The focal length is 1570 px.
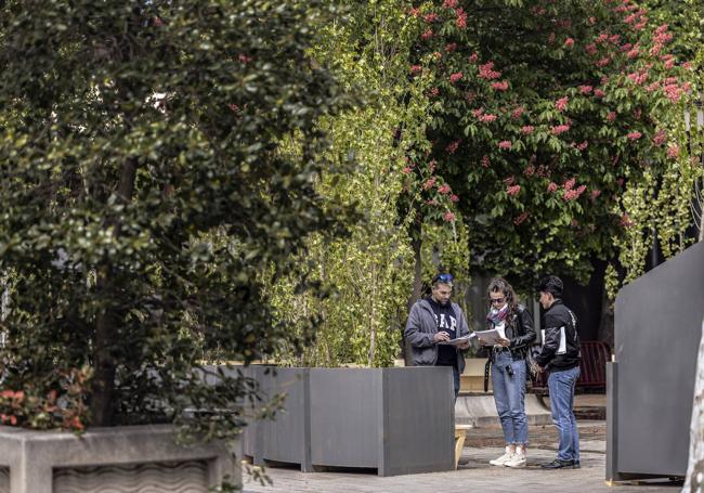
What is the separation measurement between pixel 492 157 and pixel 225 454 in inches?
597

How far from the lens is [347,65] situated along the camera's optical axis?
47.9ft

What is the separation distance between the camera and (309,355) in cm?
1394

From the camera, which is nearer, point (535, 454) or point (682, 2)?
point (535, 454)

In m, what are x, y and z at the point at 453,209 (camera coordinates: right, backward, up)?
(1.41, -21.81, 0.51)

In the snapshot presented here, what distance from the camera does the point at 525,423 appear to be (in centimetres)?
1388

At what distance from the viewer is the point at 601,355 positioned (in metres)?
29.0

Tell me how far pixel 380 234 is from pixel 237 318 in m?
1.01

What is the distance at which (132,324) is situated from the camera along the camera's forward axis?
789 cm

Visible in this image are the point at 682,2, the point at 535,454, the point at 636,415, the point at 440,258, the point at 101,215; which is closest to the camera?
the point at 101,215

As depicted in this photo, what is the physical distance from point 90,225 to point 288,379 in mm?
6541

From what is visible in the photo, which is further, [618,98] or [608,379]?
[618,98]

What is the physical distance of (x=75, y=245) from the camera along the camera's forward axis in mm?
6922

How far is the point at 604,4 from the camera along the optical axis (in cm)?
2312

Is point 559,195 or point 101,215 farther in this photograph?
point 559,195

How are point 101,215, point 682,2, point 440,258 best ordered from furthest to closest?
point 682,2, point 440,258, point 101,215

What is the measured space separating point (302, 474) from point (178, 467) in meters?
5.61

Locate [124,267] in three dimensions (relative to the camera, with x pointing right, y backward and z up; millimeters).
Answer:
(-1068, -7336, -96)

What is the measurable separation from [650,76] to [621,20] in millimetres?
1145

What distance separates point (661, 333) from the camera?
37.5 ft

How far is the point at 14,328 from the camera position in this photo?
794 centimetres

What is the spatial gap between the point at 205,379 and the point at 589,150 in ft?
51.6

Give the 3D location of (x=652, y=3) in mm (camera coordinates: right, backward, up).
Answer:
(5097, -26562, 4115)
